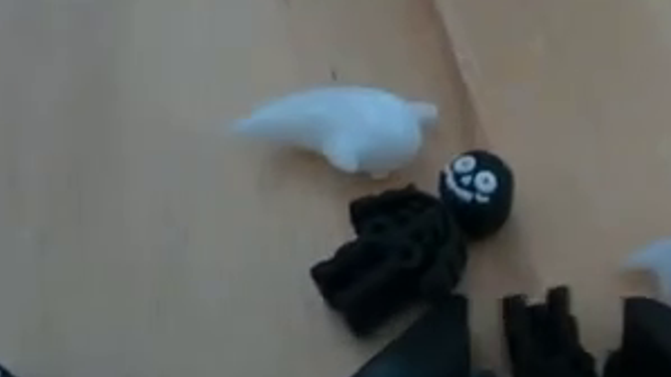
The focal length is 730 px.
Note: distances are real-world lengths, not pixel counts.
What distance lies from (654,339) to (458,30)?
57mm

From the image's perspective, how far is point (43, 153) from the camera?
0.113 m

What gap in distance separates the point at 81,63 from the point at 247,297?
0.167 ft

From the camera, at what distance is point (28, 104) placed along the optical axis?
119 millimetres

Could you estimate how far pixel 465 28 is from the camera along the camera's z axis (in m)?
0.114

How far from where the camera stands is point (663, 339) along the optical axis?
0.081 m

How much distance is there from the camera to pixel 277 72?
0.114 meters

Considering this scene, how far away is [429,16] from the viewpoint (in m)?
0.116

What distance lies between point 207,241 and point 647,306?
58 mm

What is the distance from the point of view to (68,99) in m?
0.118

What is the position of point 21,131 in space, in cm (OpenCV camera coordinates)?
(-4.5, -0.8, 11.6)

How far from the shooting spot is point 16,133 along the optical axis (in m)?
0.116

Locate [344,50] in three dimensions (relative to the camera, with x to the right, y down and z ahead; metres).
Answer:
(0.002, -0.021, 0.115)

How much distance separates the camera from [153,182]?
0.107 meters

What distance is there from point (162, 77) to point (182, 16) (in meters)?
0.013

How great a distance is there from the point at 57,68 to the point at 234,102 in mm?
30

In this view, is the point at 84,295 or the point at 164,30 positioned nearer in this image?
the point at 84,295

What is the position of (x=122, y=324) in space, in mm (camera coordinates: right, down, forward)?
(-26, 17, 96)

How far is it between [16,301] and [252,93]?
42 millimetres
